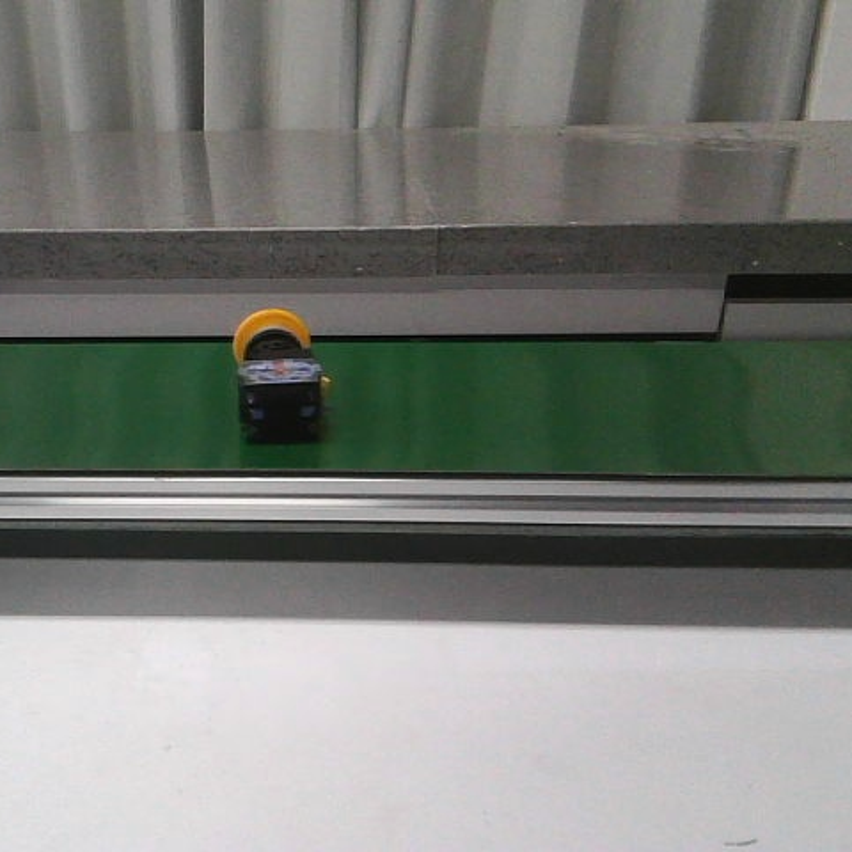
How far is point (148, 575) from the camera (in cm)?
40.8
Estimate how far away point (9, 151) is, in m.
1.28
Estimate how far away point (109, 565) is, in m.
0.42
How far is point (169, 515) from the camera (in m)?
0.37
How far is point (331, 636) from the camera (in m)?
0.37
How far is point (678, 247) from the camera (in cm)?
63.9
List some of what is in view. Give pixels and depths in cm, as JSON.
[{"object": "grey cabinet front panel", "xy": [515, 313], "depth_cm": 68.0}, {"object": "grey stone countertop slab", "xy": [98, 203], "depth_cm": 128.8}]
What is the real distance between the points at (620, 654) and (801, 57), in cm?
114.3
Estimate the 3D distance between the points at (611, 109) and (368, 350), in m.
0.98
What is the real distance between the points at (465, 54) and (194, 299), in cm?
74.7
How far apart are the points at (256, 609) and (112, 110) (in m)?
1.07
